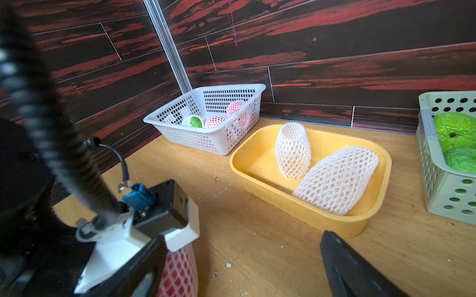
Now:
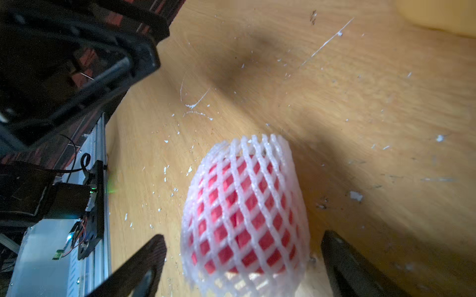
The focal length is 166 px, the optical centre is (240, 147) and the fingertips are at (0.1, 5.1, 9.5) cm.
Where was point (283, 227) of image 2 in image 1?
[188, 284]
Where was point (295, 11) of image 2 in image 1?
[209, 175]
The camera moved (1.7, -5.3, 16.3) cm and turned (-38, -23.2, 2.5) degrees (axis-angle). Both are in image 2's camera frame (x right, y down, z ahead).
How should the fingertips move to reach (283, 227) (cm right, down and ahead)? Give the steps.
Same point in image 1: (188, 284)
Lens distortion: small, but non-square pixels can throw off triangulation
Depth ≈ 8.6 cm
Right of the camera ≈ 2.2 cm
Down from the camera ≈ 3.9 cm
Offset = (right, down, depth) − fingertips = (2.2, 3.9, 8.6) − (0.1, 5.1, 9.5) = (2.1, -1.2, -0.9) cm
Between the fingers? maybe
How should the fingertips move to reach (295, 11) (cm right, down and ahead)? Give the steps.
Same point in image 1: (209, 175)
Lens distortion: small, but non-square pixels can throw off triangulation
Depth ≈ 20.1 cm
Right of the camera ≈ 6.6 cm
Down from the camera ≈ -15.3 cm
Offset = (right, down, depth) − fingertips = (6.6, -15.3, 20.1) − (0.1, 5.1, 9.5) = (6.5, -20.4, 10.6) cm
Between the fingers? no
